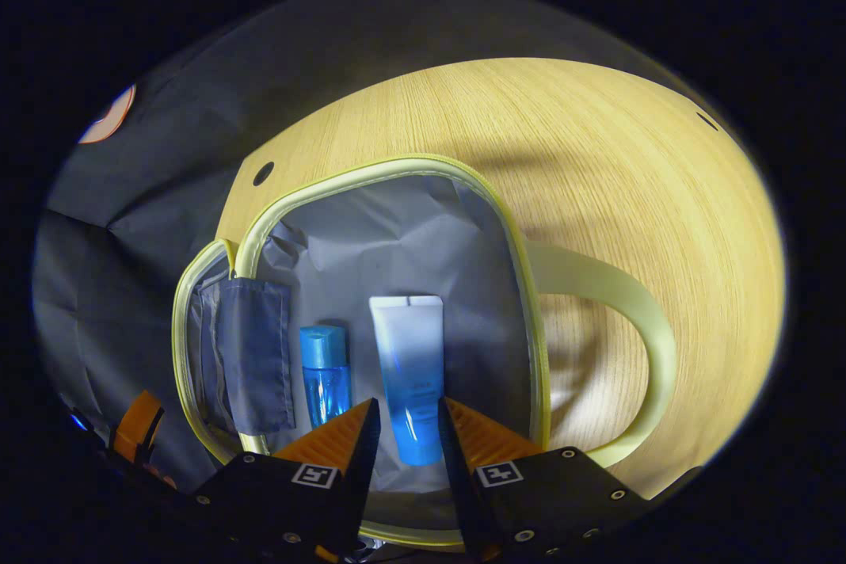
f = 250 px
### Determine the physical width of the tube at (406,315).
(A) 12.5 cm
(B) 3.5 cm
(C) 6.7 cm
B

### Camera distance of the tube at (406,315)?
(A) 22.4 cm
(B) 53.0 cm
(C) 34.5 cm
(D) 14.6 cm
D

